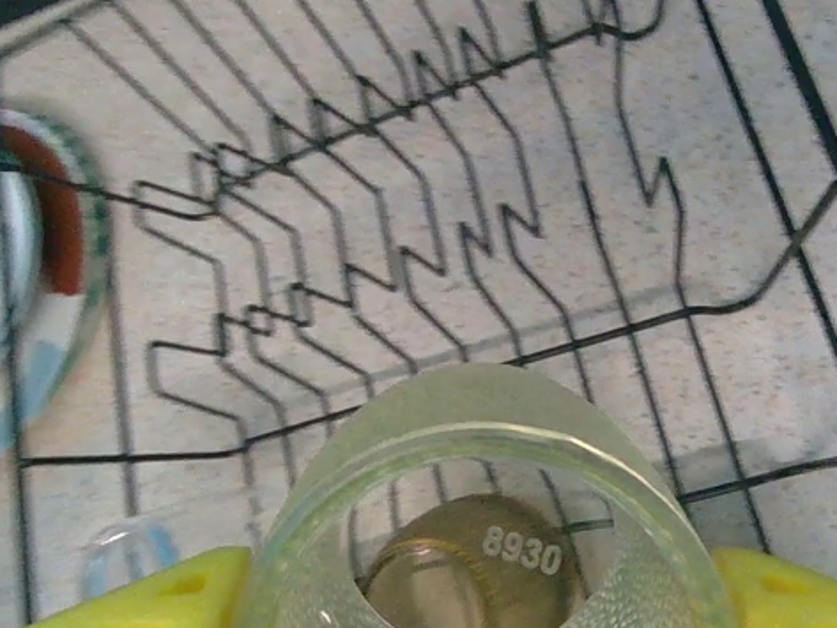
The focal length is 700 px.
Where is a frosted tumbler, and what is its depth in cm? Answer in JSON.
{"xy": [480, 575], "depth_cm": 22.4}
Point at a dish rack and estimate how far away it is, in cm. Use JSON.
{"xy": [400, 140], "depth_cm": 38.7}
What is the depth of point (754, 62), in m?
0.33
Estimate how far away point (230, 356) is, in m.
0.40
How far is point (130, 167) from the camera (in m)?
0.45
